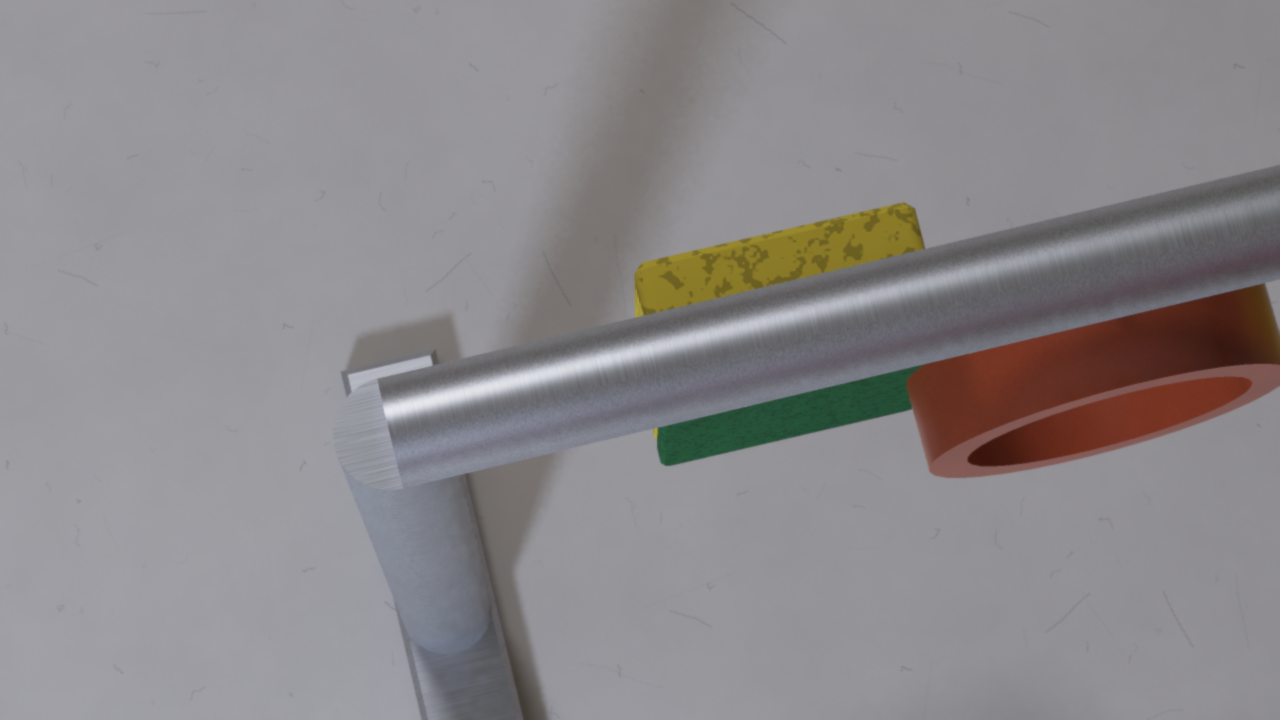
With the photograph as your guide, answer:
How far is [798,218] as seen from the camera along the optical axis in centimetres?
132.0

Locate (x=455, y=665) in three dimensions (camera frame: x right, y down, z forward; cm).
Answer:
(-5.6, 9.3, 127.9)

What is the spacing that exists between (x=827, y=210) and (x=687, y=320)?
328mm

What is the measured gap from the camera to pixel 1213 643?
129.2cm

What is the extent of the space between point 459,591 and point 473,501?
0.126 m

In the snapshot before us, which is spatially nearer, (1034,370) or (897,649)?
(1034,370)

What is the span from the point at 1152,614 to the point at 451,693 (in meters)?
0.216

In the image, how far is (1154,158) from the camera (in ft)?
4.342

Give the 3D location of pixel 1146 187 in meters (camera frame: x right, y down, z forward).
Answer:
(0.159, -0.054, 1.321)

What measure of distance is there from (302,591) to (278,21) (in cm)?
18.2

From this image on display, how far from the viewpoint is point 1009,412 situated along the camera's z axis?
1.052 metres

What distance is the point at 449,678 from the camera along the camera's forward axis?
4.193ft

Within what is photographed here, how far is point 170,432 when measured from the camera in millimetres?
1306

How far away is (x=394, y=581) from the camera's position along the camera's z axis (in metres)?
1.157

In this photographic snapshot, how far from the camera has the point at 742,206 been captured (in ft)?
4.332

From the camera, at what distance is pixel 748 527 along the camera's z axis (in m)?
1.300

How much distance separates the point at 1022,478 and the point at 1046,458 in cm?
17.9

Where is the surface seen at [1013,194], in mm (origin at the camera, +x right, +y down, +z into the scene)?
(117, -52, 1321)

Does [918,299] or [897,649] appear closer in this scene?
[918,299]

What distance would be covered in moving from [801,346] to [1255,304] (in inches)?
5.49
